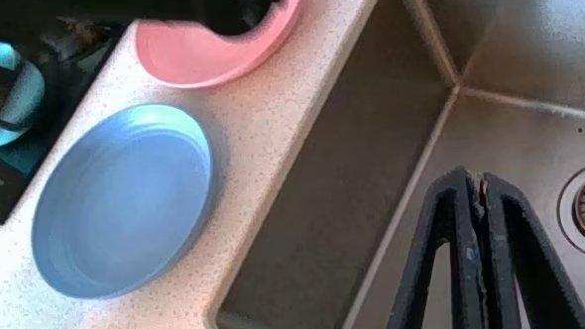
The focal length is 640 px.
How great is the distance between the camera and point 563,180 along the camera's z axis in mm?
662

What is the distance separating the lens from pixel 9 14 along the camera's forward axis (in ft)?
1.23

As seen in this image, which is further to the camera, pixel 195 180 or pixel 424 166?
pixel 424 166

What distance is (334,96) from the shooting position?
24.58 inches

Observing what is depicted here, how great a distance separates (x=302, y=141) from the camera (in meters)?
0.60

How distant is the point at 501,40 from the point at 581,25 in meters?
0.10

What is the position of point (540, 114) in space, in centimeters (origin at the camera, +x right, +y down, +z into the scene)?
(28.4, -6.0, 70.9)

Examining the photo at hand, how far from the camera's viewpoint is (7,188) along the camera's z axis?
73.9 centimetres

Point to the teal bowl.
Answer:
(19, 96)

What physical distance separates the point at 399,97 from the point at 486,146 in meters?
0.12

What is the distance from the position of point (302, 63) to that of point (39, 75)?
0.32 m

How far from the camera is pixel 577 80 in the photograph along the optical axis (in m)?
0.65

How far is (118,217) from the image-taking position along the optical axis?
650mm

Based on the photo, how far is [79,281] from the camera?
617mm

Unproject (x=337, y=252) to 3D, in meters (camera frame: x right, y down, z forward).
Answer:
(0.047, 0.091, 0.669)

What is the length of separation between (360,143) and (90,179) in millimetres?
269

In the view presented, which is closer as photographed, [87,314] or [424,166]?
[87,314]
